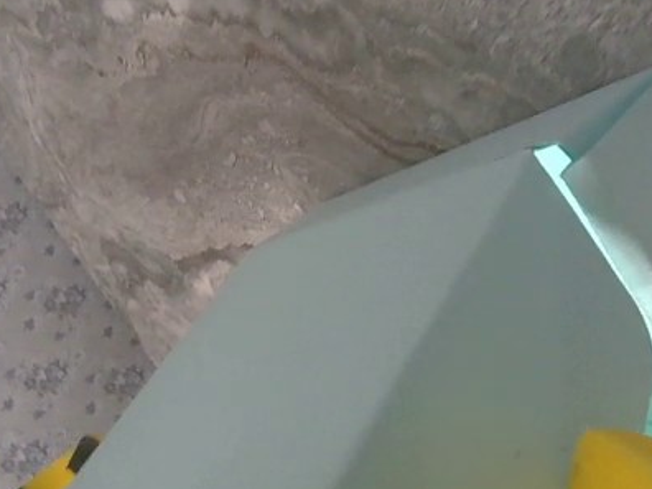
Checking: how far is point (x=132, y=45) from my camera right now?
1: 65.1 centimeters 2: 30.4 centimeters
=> 2
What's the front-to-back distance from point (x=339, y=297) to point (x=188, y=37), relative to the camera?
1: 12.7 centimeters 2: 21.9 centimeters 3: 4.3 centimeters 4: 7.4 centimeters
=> 1
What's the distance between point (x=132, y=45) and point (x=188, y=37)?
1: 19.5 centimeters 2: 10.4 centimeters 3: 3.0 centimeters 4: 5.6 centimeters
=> 4
